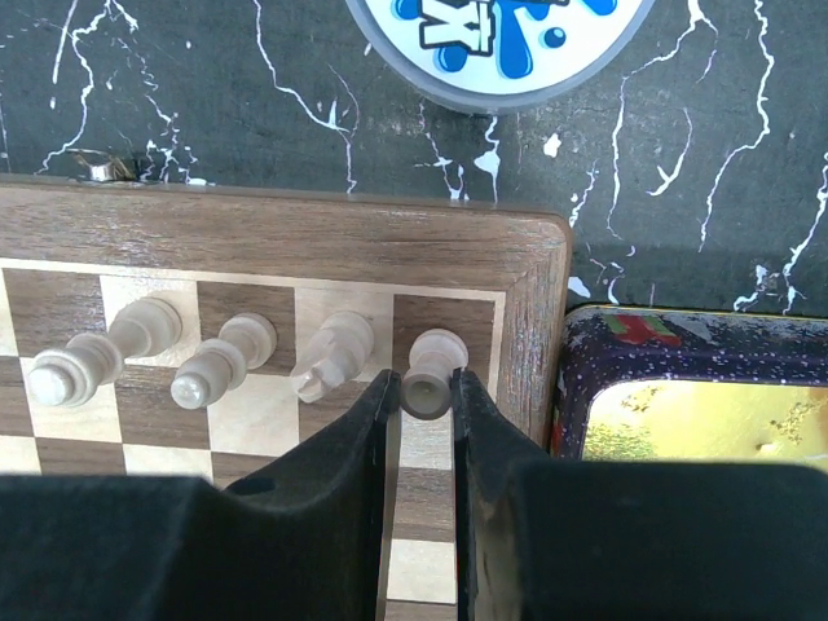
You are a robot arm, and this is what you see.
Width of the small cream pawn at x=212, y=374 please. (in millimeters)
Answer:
Something like 14 mm.
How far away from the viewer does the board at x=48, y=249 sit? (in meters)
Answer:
Approximately 0.170 m.
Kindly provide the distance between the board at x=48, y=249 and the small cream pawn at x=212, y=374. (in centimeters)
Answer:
Around 7.8 cm, point to point.
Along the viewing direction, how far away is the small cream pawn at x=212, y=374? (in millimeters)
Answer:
Its depth is about 141 mm.
